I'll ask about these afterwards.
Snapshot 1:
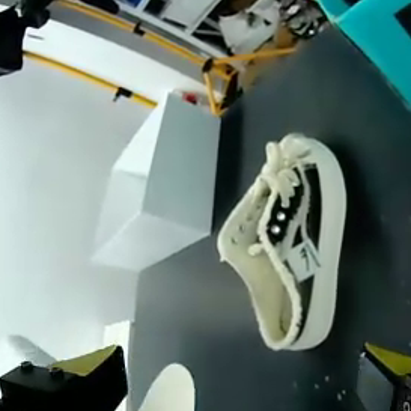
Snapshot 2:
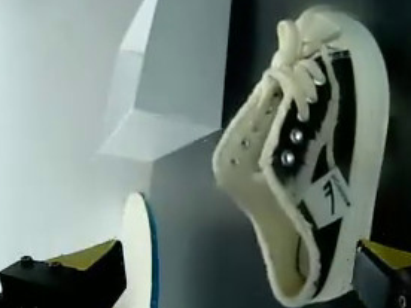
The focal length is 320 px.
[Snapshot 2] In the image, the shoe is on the right.
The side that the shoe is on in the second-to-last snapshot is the right.
